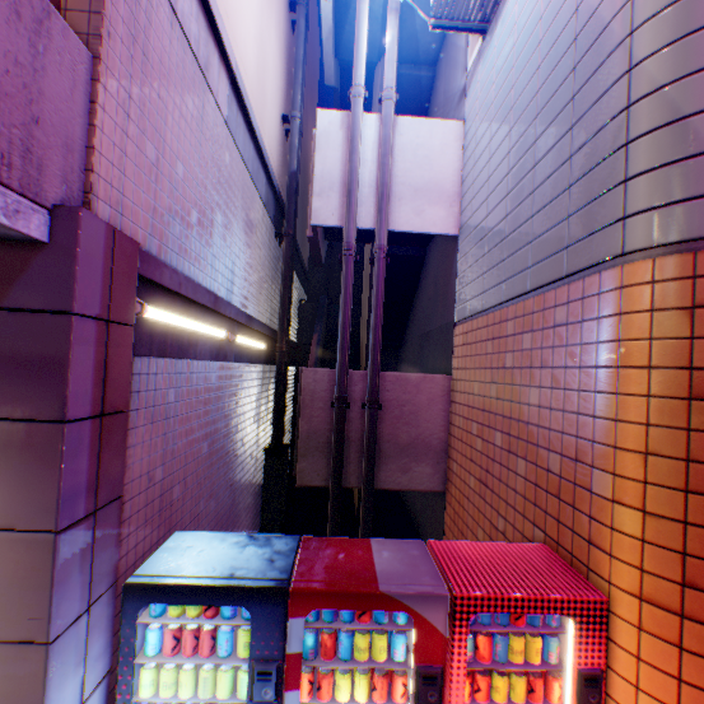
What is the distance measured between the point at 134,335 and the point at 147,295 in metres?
0.49

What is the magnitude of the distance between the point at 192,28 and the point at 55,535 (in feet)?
14.2

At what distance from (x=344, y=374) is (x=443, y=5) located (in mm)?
5744

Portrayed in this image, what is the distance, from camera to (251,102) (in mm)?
6281

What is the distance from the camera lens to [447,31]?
6.47 meters

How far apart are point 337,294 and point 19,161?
48.9 ft

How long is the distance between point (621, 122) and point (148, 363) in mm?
4121

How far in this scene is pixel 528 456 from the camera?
163 inches

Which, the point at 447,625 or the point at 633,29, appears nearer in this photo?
the point at 447,625

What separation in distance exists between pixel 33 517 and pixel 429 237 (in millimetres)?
8831

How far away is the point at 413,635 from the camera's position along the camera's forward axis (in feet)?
9.25

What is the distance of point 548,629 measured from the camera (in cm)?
293

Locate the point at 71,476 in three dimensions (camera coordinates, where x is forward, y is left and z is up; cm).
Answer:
(228, 155, -69)

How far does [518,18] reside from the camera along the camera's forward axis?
5193 millimetres

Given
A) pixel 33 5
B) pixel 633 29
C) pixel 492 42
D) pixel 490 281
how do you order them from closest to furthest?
1. pixel 33 5
2. pixel 633 29
3. pixel 490 281
4. pixel 492 42

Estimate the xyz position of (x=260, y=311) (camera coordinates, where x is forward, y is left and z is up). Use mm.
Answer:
(7732, 1714, 757)

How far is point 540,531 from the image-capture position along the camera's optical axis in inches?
150

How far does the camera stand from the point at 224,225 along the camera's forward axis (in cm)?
524

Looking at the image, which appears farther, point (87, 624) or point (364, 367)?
point (364, 367)

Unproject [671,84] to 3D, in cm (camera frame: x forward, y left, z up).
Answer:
(275, -217, 181)

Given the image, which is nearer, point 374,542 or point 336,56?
point 374,542

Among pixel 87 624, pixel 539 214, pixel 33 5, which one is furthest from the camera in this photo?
pixel 539 214

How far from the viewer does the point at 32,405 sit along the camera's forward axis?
87.4 inches
